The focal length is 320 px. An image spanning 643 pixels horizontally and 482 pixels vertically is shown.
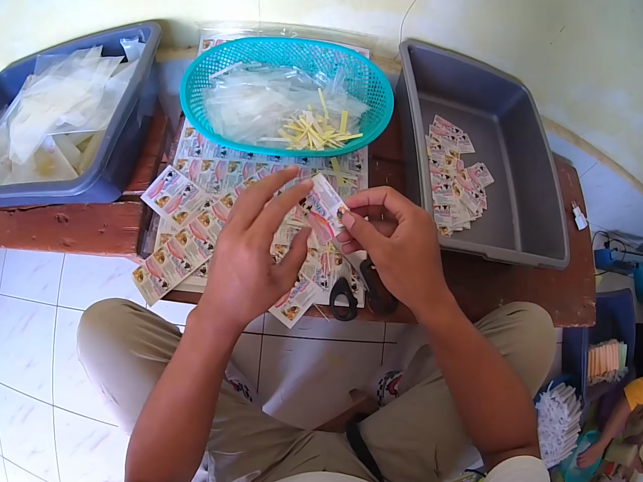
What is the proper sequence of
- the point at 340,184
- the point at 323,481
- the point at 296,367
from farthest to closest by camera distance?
the point at 296,367, the point at 340,184, the point at 323,481

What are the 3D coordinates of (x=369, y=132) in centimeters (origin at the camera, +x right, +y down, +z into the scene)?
(7.6, -16.3, 44.9)

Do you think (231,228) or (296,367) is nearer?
(231,228)

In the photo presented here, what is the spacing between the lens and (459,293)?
50.2 centimetres

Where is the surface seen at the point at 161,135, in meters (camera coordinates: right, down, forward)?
(-0.292, -0.210, 0.517)

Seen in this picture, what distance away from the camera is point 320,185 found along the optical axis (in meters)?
0.342

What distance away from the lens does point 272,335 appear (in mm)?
731

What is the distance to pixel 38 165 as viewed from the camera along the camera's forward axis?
36.8 centimetres

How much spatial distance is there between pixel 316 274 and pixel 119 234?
33.4 cm

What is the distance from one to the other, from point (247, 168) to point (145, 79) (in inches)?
9.04

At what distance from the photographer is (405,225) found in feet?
1.006

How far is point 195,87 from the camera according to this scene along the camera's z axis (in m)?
0.431

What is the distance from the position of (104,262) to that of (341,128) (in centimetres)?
69.7

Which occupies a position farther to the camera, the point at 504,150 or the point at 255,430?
the point at 504,150

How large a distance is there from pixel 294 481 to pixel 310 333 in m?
0.425

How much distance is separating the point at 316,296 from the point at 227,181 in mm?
230

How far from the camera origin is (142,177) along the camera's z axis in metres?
0.479

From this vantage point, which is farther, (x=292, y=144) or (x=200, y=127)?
(x=292, y=144)

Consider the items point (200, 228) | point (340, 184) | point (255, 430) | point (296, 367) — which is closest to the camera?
point (255, 430)

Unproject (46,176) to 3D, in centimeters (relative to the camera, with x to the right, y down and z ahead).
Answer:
(-45.3, -12.9, 37.2)

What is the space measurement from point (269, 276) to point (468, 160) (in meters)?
0.501

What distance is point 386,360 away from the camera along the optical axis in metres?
0.750

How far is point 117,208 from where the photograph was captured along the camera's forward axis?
1.493 ft
